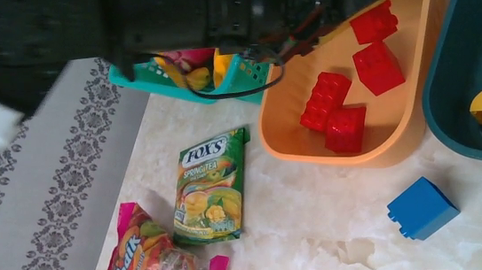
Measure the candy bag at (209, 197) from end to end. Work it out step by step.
Actual span ~ 14.3 cm
Edge pixels: (206, 242), (214, 137)
Span in the image = sqrt((214 - 206)**2 + (242 - 137)**2) = 105 px
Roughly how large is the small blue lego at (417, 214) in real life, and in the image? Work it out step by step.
Actual span ~ 4.2 cm
Edge pixels: (400, 229), (442, 193)
Span in the image = sqrt((442 - 400)**2 + (229 - 193)**2) = 55 px
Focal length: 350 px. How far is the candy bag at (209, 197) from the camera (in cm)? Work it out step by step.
Depth = focal length * actual span / span in the image = 350 * 14.3 / 105 = 47.7 cm
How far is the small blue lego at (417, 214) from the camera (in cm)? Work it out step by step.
Depth = focal length * actual span / span in the image = 350 * 4.2 / 55 = 26.7 cm
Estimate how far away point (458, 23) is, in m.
0.265
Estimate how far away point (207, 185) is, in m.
0.459
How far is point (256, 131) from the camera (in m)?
0.467
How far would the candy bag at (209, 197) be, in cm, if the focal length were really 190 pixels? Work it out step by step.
Depth = focal length * actual span / span in the image = 190 * 14.3 / 105 = 25.9 cm
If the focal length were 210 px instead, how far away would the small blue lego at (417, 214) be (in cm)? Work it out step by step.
Depth = focal length * actual span / span in the image = 210 * 4.2 / 55 = 16.0 cm
